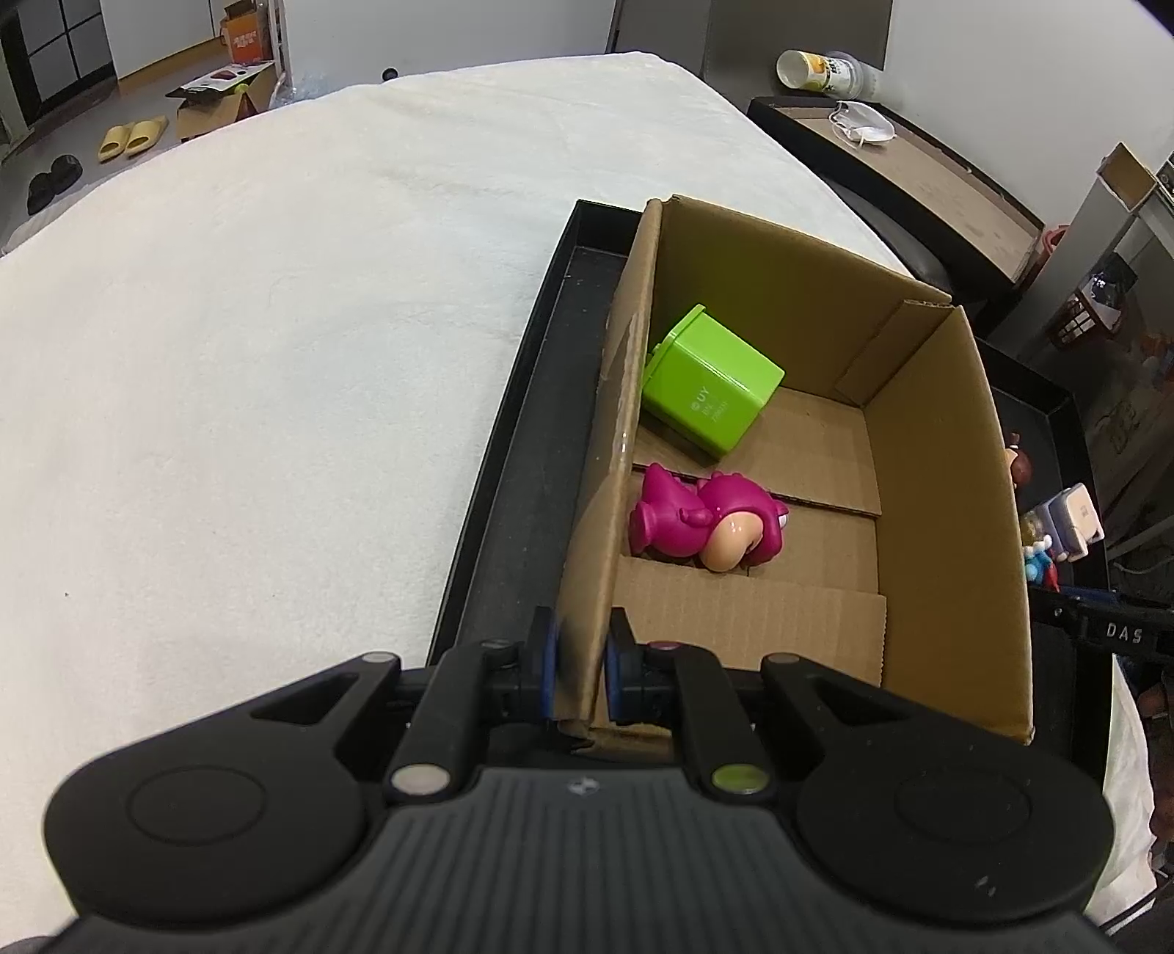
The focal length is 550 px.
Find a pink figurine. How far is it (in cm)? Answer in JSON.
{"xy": [727, 521], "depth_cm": 20.3}
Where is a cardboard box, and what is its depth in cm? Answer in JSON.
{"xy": [894, 581], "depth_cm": 21.4}
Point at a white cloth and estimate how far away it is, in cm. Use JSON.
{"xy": [258, 349], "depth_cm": 24.7}
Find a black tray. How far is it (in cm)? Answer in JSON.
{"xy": [511, 551], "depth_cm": 21.8}
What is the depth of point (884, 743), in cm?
6.1
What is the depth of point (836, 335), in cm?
22.6
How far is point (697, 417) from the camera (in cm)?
21.7
